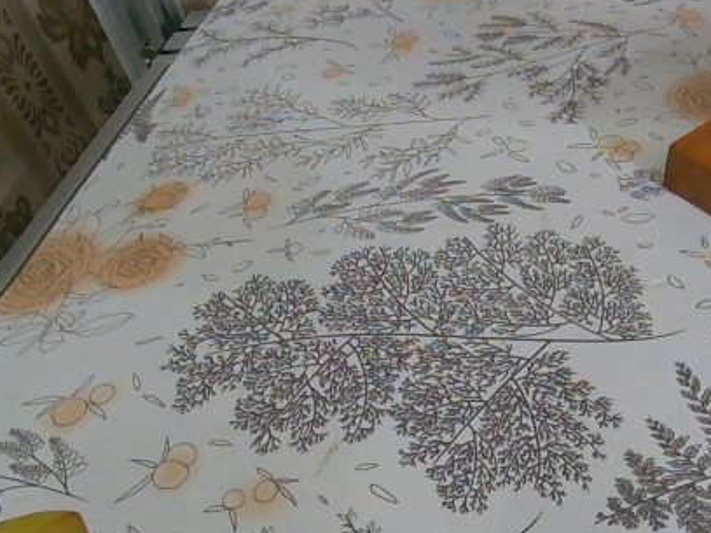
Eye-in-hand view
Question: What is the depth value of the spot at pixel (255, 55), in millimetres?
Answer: 379mm

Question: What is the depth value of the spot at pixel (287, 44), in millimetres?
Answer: 380mm

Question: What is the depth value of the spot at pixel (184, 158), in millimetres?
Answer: 321mm

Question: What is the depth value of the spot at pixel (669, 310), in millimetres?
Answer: 200mm

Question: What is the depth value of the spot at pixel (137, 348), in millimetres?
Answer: 239mm

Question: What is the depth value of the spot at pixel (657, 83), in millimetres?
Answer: 284mm

